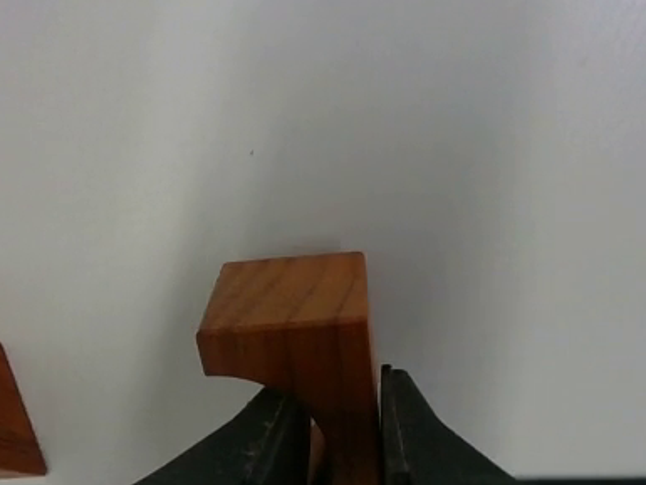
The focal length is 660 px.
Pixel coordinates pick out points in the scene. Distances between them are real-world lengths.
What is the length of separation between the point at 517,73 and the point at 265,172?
0.182 ft

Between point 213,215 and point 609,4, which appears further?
point 213,215

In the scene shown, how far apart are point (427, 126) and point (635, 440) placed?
0.100 metres

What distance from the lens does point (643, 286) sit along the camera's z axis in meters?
0.147

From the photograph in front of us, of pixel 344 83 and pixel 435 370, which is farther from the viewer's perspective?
pixel 435 370

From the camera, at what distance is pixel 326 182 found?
14.3 cm

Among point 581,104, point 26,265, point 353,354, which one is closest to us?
point 353,354

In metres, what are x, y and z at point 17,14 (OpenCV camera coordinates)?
(-0.058, -0.043, 0.134)

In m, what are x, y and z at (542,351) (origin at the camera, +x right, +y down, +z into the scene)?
(0.053, 0.026, 0.155)

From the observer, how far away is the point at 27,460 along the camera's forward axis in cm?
16.8

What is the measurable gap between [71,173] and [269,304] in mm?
57

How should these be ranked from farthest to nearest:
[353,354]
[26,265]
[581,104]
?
[26,265], [581,104], [353,354]

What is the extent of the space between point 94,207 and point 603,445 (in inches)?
5.45

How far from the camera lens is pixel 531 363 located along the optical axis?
156 mm

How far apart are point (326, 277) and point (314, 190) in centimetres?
2.5

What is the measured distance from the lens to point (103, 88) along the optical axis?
0.138 metres

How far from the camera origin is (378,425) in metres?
0.122

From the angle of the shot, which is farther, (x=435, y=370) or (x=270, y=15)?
(x=435, y=370)

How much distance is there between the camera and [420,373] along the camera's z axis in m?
0.159

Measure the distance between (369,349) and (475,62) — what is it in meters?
0.061

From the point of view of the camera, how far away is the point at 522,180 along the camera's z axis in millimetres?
140

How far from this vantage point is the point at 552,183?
14.0 centimetres

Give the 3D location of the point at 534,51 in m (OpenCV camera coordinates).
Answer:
(0.042, -0.038, 0.130)
